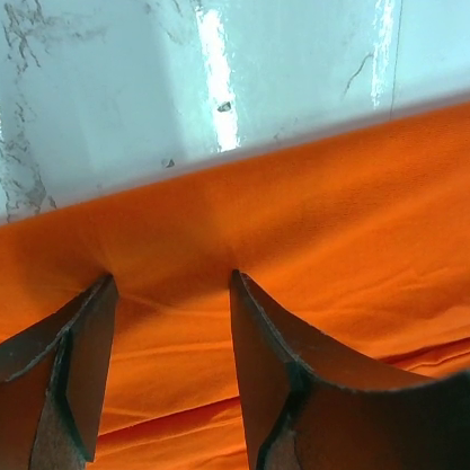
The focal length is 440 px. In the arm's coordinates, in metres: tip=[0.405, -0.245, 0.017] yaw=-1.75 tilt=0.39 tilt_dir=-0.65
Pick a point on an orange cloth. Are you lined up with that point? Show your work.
Orange cloth: pixel (384, 232)
Where the gripper would land: (168, 281)
Error right in the picture ≈ 0.077 m
Error up in the picture ≈ 0.011 m
Picture right, in the arm's axes = (cos(yaw), sin(yaw)) = (cos(-1.75), sin(-1.75)) = (-0.178, -0.984)
Picture up, in the arm's axes = (-sin(yaw), cos(yaw)) = (0.984, -0.178)
Move = error right × picture right + error up × picture up = 0.077 × (-0.178, -0.984) + 0.011 × (0.984, -0.178) = (-0.003, -0.078) m
New position = tip + move = (0.405, -0.245) + (-0.003, -0.078) = (0.402, -0.323) m
Distance to move = √((-0.003)² + (-0.078)²) = 0.078 m
Lined up (within 0.02 m)? 0.078 ≥ 0.02, so no
